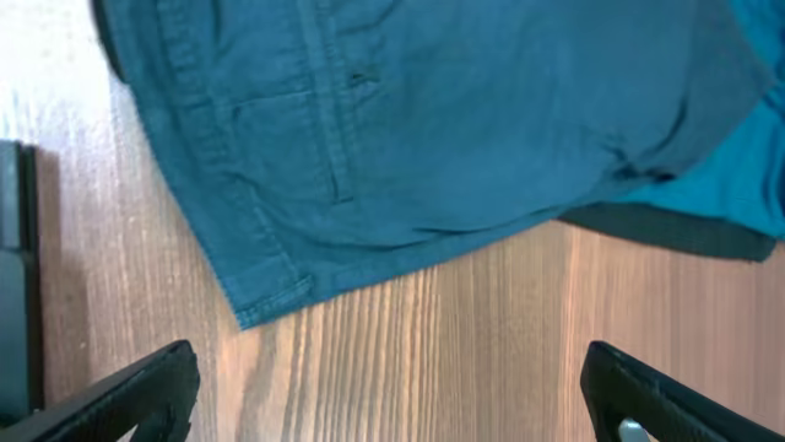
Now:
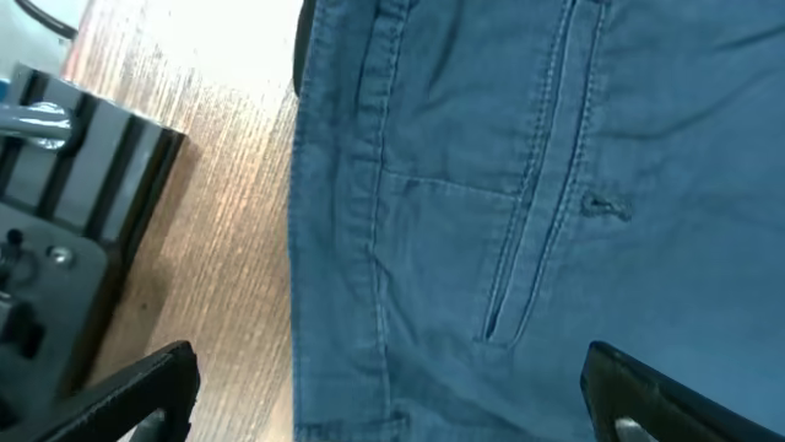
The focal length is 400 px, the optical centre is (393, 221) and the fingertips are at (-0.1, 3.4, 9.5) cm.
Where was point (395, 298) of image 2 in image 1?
[264, 197]
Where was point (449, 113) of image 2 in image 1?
[238, 51]
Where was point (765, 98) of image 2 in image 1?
out of view
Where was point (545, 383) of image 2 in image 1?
[389, 209]
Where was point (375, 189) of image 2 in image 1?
[213, 124]
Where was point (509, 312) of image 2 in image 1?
[340, 171]
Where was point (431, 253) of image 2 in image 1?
[272, 153]
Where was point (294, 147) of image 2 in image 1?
[139, 116]
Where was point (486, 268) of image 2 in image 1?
[311, 147]
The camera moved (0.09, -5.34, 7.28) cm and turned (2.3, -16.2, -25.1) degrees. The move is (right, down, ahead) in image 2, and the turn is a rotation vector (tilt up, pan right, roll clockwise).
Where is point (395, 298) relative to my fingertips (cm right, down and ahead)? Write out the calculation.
Same point in image 1: (264, 197)
Lens distortion: small
With the camera's turn undone = (264, 197) rotated by (-2.3, 16.2, 25.1) degrees = (396, 187)
Parallax in y = 187 − 298 = -111 px
Pixels from centre = 187 − 221 = -34 px
Depth = (focal length × move down − pixels from centre × move ahead) / parallax = (400 × (-5.34) − (-34) × 7.28) / (-111) = (-2136 − (-247.52)) / (-111) = -1888.48 / (-111) = 17.0 cm
Right of the camera = (x − centre x) × depth / focal length = (395 − 393) × 17.0 / 400 = 0.1 cm
Down from the camera = (y − centre y) × depth / focal length = (298 − 221) × 17.0 / 400 = 3.3 cm
From the fingertips = (right, down, depth) − fingertips = (0.1, 3.3, 17.0) − (-0.1, 3.4, 9.5) = (0.2, -0.1, 7.5) cm
Between the fingers? no
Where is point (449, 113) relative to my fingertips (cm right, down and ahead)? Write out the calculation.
Same point in image 1: (238, 51)
Lens distortion: too large to triangulate
Depth ≈ 14.8 cm
Right of the camera = (x − centre x) × depth / focal length = (449 − 393) × 14.8 / 400 = 2.1 cm
Down from the camera = (y − centre y) × depth / focal length = (113 − 221) × 14.8 / 400 = -4.0 cm
From the fingertips = (right, down, depth) − fingertips = (2.1, -4.0, 14.8) − (-0.1, 3.4, 9.5) = (2.2, -7.4, 5.3) cm
Between the fingers? no
